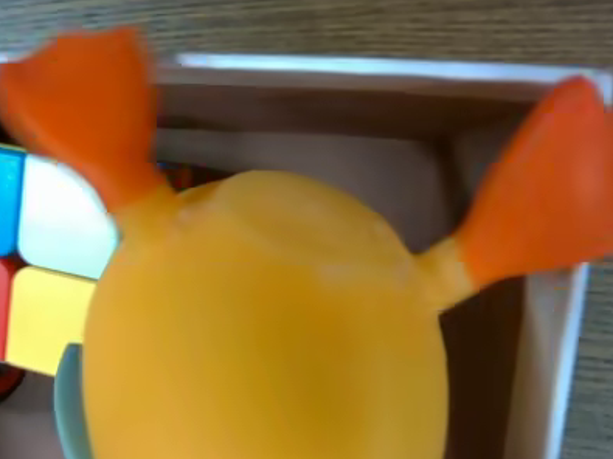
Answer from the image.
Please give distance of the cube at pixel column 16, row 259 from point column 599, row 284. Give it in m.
0.152 m

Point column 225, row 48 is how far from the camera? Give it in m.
Point column 225, row 48 sits about 0.148 m away.

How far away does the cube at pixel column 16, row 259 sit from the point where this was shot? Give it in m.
About 0.108 m from the camera.

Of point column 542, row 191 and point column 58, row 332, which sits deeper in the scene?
Point column 58, row 332 is the more distant one.

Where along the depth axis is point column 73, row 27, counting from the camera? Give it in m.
0.151 m.

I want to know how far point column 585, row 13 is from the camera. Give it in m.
0.141 m.

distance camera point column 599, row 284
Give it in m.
Roughly 0.147 m.

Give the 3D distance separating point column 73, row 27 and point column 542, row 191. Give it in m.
My estimate is 0.141 m.

